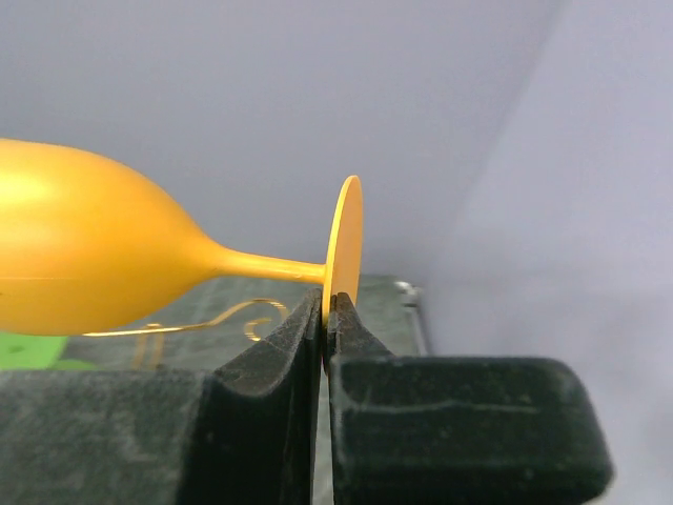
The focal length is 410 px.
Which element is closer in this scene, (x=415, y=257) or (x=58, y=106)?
(x=58, y=106)

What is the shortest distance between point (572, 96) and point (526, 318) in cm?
24.1

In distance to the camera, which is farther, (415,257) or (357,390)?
(415,257)

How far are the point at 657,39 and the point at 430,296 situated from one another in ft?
1.649

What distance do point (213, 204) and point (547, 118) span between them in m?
0.450

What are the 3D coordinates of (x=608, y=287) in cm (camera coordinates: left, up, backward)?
(-23.1, -3.3, -35.8)

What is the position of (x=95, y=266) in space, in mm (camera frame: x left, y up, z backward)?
(88, -6, -144)

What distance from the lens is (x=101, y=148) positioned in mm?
519

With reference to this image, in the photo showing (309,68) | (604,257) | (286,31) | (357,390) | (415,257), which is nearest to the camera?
(357,390)

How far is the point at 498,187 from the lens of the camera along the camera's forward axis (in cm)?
53.7

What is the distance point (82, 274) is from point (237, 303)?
1.836 feet

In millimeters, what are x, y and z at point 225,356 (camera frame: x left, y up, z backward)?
(181, -162, -628)

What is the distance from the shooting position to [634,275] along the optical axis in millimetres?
333

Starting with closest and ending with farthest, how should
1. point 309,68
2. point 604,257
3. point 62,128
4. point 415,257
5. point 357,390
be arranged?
point 357,390
point 604,257
point 309,68
point 62,128
point 415,257

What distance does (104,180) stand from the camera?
0.154 metres

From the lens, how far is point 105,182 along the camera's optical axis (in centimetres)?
15.4

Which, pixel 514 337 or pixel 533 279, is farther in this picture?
pixel 514 337

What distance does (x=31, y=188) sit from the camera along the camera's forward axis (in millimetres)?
137

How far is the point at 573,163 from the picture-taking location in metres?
0.405

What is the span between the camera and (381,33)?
1.423 feet

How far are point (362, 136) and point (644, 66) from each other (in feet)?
0.981

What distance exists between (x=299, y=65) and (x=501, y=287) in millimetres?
362

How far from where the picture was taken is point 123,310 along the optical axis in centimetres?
16.0
